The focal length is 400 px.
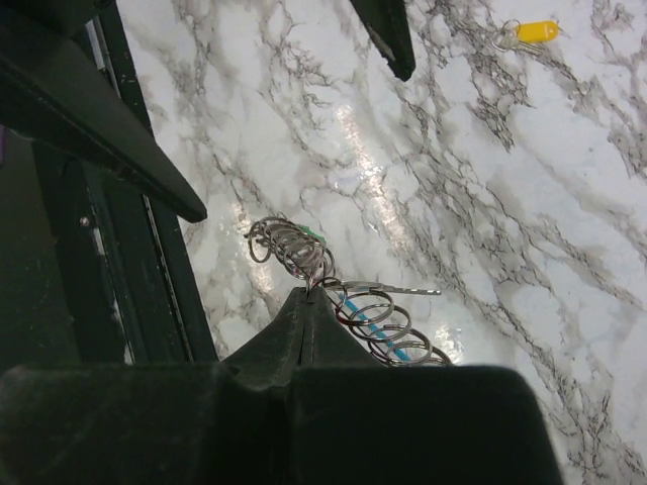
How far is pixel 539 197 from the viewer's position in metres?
0.414

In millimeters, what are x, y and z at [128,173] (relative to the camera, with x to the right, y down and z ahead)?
(-59, -21, 119)

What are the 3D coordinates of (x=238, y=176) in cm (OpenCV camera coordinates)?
(-10.4, -8.1, 46.9)

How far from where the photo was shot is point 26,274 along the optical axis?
19.29 inches

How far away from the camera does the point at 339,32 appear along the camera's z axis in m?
0.478

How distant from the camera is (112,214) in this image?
1.595 ft

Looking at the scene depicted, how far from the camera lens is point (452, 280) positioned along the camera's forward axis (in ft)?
1.359

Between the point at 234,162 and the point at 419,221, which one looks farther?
the point at 234,162

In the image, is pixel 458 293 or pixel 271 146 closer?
pixel 458 293

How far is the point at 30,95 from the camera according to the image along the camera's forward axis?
96 millimetres

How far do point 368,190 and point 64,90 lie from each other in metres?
0.358

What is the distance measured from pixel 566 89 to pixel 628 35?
0.087 metres

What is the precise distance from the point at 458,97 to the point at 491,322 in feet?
0.817

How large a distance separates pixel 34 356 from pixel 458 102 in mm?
579

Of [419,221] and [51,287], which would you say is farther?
[51,287]

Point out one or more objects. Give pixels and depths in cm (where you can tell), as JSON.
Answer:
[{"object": "keyring", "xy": [293, 248]}, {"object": "yellow key", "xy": [535, 29], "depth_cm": 44.1}]

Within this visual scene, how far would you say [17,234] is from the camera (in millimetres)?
501

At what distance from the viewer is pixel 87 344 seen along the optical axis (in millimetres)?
463
